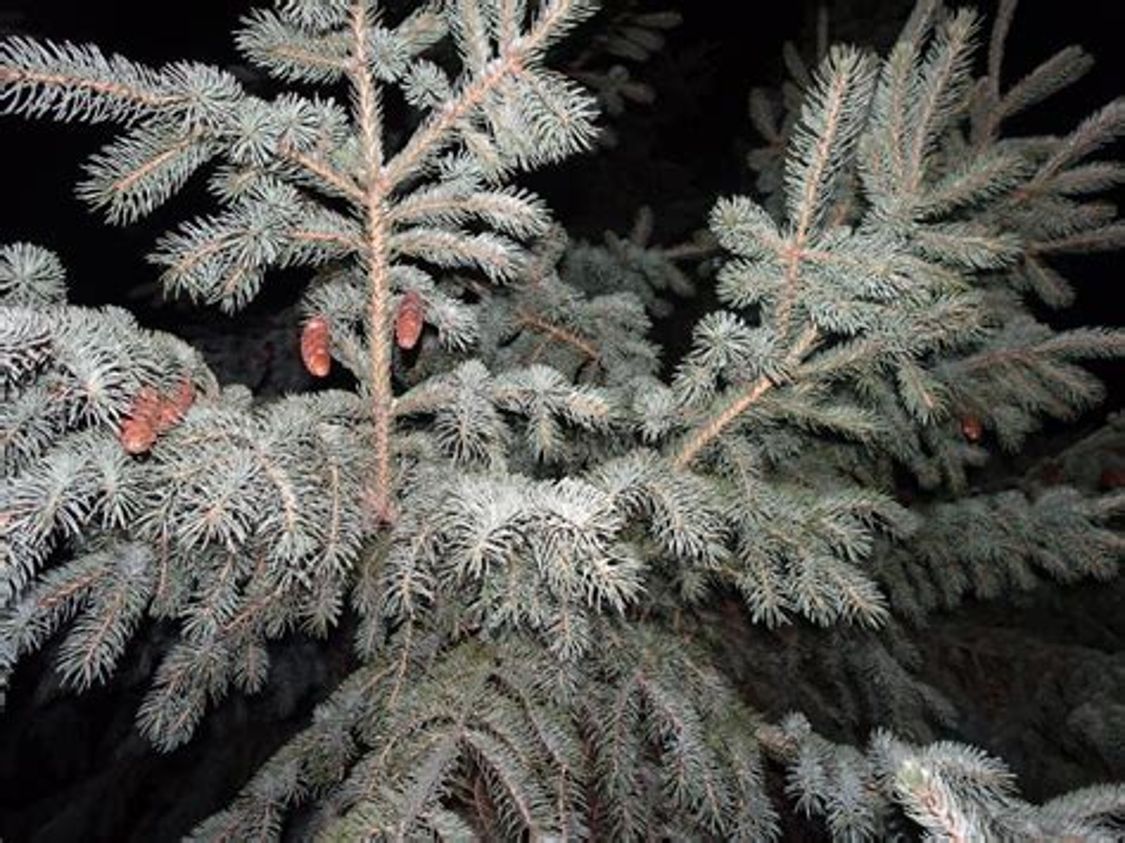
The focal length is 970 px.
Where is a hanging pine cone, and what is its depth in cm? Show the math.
Pixel: (141, 423)
Edge pixels: (131, 452), (150, 388)
Size in pixels = √((150 - 131)² + (452 - 388)²) = 67 px
Actual size ≈ 7.0 cm
Distance = focal length · actual size / size in pixels = 970 · 7.0 / 67 = 101.3 cm
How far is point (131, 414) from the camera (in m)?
1.021
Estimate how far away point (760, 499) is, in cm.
125.2
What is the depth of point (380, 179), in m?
1.140
